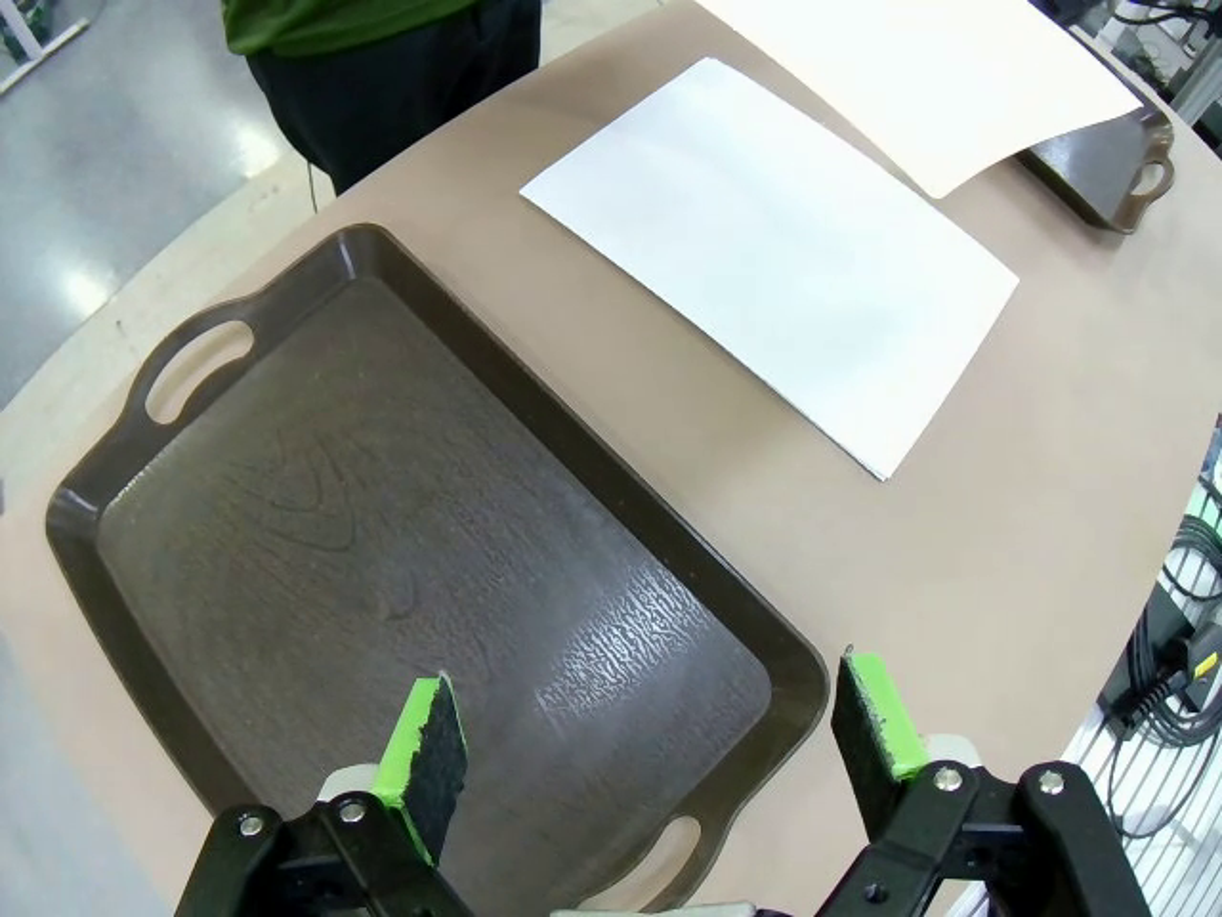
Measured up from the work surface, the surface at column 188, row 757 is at 19 millimeters.
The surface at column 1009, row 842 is 271 millimeters above the work surface.
